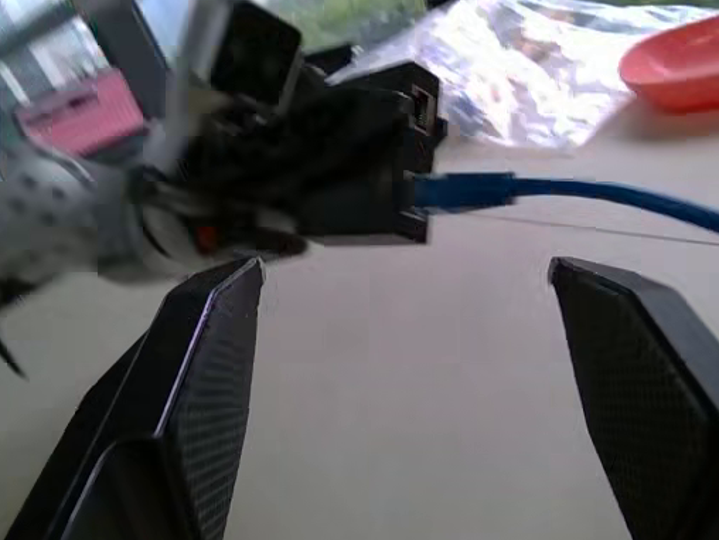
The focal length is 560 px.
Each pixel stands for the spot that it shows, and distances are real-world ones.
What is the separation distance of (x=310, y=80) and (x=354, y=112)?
0.027 metres

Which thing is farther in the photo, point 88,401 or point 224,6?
point 224,6

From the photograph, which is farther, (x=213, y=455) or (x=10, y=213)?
(x=10, y=213)

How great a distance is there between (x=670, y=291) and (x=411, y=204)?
0.108 metres

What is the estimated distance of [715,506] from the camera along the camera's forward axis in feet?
0.205

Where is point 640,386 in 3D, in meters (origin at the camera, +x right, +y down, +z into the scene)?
(0.037, 0.015, 0.073)

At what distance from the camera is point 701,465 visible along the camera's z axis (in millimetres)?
62

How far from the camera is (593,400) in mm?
87

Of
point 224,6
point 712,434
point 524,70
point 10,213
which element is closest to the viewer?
point 712,434

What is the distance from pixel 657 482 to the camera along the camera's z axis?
7.0 cm

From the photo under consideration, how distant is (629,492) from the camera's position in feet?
0.251

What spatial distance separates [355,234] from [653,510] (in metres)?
0.133

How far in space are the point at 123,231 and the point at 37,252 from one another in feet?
0.137

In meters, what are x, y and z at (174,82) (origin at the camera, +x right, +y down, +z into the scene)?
(-0.069, -0.070, 0.205)

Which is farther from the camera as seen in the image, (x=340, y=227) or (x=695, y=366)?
(x=340, y=227)

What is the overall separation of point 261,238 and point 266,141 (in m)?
0.043

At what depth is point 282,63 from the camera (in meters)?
0.185

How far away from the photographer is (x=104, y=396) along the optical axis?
2.56 inches

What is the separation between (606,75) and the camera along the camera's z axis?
53.0cm

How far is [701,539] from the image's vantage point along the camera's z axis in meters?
0.065

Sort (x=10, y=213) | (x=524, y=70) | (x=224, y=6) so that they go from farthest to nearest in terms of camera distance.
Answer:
(x=524, y=70) → (x=10, y=213) → (x=224, y=6)

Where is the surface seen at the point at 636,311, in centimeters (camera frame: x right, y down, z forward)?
(3.7, 0.5, 7.3)
